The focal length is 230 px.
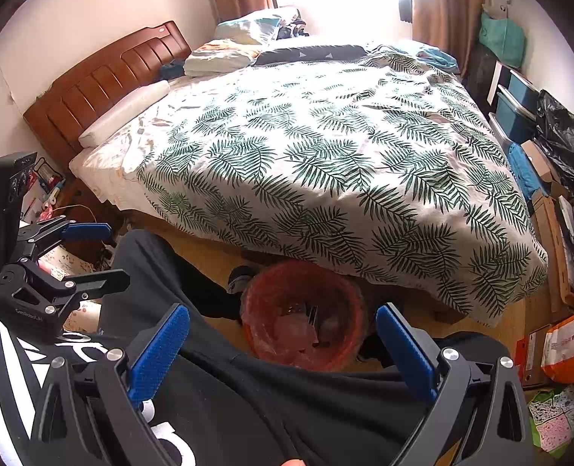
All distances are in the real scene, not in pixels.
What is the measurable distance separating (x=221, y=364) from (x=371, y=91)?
0.832 m

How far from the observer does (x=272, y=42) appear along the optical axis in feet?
3.962

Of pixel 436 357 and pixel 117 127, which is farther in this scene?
pixel 117 127

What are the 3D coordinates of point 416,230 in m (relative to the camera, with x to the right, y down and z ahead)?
(0.229, -0.007, 0.367)

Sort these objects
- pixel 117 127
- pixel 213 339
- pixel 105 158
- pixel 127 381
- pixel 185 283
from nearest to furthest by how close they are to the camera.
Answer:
pixel 127 381 < pixel 213 339 < pixel 185 283 < pixel 105 158 < pixel 117 127

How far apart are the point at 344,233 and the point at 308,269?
0.721 feet

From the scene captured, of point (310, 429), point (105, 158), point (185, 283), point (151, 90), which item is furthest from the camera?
point (151, 90)

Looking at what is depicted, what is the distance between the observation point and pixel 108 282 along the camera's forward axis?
0.427 feet

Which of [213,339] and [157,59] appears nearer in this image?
[213,339]

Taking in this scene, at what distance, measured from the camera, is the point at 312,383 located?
0.238 m

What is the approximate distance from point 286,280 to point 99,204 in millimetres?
1226

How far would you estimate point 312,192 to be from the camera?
1.385 feet

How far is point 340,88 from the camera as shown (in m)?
0.681

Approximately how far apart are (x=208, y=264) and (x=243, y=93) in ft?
2.496

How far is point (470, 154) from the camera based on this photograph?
0.420 meters

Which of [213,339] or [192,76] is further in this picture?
[192,76]

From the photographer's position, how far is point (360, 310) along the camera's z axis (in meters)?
0.541

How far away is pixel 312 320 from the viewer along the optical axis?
2.316 ft

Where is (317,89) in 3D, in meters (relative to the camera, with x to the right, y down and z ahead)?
(0.109, -0.510, 0.706)

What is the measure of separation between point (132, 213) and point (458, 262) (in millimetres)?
1594

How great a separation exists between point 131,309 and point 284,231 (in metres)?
0.354

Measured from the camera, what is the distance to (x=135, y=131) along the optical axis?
2.724 ft

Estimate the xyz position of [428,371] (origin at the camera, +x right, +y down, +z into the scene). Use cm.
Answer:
(5.6, 5.3, 6.6)
